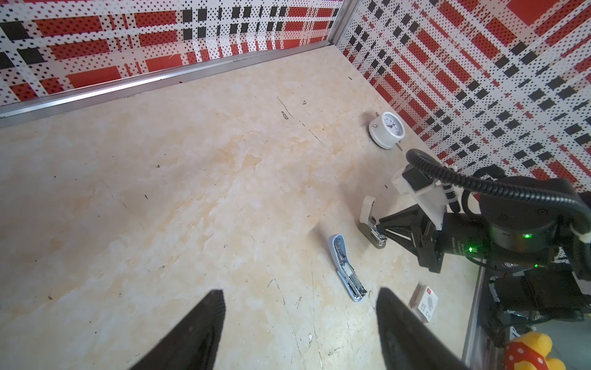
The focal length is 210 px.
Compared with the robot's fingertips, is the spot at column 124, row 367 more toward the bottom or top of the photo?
bottom
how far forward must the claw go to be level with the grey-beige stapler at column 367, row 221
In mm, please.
257
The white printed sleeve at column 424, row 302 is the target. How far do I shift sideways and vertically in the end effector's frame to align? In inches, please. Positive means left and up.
[-9.0, -10.5]
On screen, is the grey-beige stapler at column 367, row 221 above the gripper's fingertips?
yes
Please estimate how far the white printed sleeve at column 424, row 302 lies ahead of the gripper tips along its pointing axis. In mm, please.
183
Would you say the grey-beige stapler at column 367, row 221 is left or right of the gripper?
right
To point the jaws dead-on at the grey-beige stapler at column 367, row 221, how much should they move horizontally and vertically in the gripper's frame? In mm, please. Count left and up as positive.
[-130, -148]
